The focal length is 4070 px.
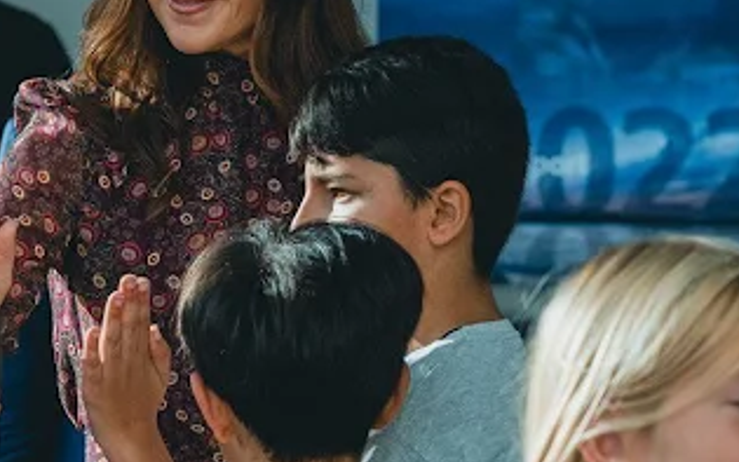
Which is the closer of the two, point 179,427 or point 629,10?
point 179,427

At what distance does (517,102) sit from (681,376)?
152 centimetres

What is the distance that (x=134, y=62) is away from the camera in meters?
5.23

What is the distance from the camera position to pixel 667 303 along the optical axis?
3.79m

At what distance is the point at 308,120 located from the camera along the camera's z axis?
5.03m

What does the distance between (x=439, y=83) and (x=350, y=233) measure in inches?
22.7

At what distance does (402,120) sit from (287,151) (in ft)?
0.96

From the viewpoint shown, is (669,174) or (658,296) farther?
(669,174)

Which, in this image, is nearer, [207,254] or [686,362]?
[686,362]

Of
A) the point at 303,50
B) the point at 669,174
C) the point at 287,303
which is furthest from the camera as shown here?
the point at 669,174

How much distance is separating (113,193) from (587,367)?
4.63 feet

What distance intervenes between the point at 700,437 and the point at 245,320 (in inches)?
32.5

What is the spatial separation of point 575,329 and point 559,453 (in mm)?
120

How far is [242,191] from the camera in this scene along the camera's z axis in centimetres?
520

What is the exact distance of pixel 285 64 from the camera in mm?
5240

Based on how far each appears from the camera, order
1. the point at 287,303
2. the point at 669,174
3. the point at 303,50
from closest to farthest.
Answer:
the point at 287,303
the point at 303,50
the point at 669,174

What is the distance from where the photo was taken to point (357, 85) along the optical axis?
501 cm

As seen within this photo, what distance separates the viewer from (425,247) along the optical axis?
16.3ft

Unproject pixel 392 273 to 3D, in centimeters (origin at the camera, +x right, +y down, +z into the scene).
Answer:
(3, 5, 451)

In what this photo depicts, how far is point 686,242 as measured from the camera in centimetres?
394

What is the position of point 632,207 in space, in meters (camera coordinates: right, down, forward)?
(0.61, -0.05, 9.42)

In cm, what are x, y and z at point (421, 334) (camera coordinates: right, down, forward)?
(6, 12, 491)

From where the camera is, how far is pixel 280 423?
14.3ft
